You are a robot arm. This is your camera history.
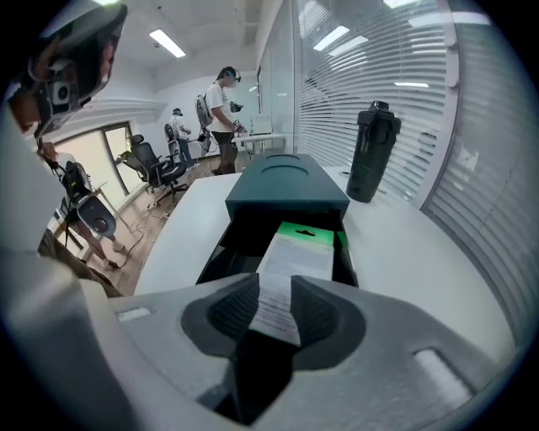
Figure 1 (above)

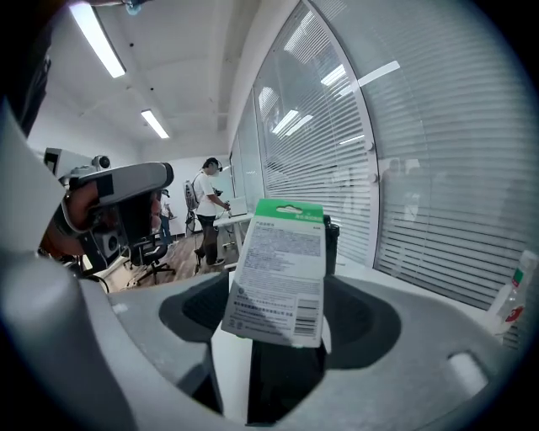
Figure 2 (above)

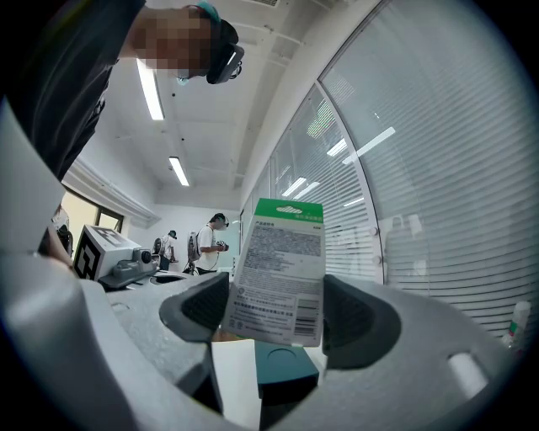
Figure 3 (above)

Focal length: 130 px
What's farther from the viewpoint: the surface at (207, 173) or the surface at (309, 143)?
surface at (207, 173)
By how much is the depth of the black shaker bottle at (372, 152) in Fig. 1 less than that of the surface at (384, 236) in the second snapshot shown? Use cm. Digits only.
16.5
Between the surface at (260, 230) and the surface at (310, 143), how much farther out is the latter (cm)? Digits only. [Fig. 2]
52.8
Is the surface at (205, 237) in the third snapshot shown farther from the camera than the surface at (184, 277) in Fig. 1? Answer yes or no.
yes
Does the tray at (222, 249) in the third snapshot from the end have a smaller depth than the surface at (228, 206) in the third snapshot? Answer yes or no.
yes
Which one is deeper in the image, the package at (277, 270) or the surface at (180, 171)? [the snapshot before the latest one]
surface at (180, 171)
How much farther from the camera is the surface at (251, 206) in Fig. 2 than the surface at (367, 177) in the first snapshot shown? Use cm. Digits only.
194.1
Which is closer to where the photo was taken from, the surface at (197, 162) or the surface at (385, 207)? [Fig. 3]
surface at (385, 207)
